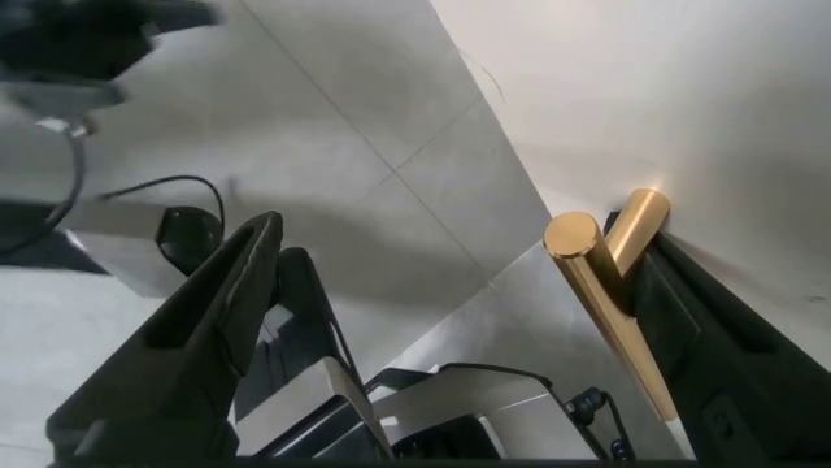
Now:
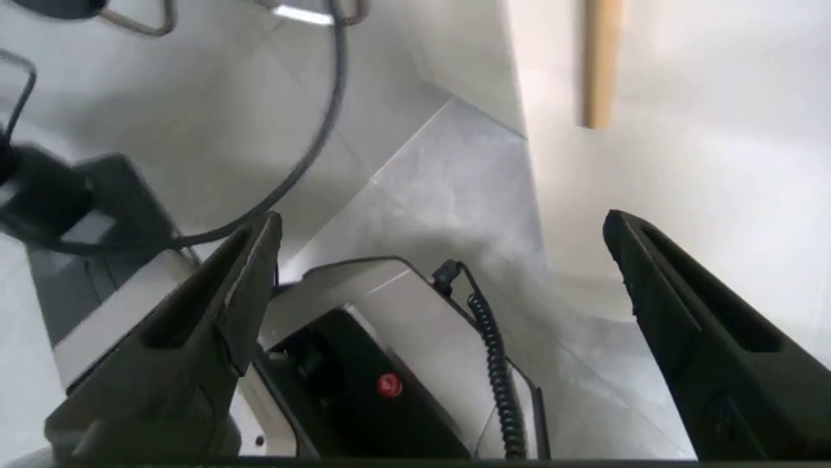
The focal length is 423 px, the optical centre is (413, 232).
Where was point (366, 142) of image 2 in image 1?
[489, 249]
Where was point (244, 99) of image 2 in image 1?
[376, 215]
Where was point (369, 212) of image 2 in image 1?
[484, 315]
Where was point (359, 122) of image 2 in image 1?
[482, 232]
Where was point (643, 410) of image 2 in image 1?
out of view
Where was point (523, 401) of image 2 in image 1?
out of view
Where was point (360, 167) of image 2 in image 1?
[480, 270]
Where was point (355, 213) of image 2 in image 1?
[470, 313]
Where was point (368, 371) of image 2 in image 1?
out of view
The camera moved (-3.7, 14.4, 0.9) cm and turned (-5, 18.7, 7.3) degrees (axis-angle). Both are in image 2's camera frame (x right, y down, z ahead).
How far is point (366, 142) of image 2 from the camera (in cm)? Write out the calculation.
Same point in image 1: (489, 249)
Lens distortion: small
With the camera's turn undone = (489, 249) rotated by (5, -18.7, -7.3) degrees = (349, 211)
Shift in y = 211 − 142 = 69 px
Pixels from centre = 211 − 232 = -21 px
Depth = (focal length × move down − pixels from centre × move ahead) ÷ shift = (423 × 14.4 − (-21) × 0.9) ÷ 69 = (6091.2 − (-18.9)) ÷ 69 = 6110.1 ÷ 69 = 88.6 cm
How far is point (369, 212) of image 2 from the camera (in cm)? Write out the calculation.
Same point in image 1: (484, 315)
Lens distortion: small
With the camera's turn undone = (484, 315) rotated by (5, -18.7, -7.3) degrees = (352, 276)
Shift in y = 276 − 212 = 64 px
Pixels from centre = 276 − 232 = 44 px
Depth = (focal length × move down − pixels from centre × move ahead) ÷ shift = (423 × 14.4 − 44 × 0.9) ÷ 64 = (6091.2 − 39.6) ÷ 64 = 6051.6 ÷ 64 = 94.6 cm
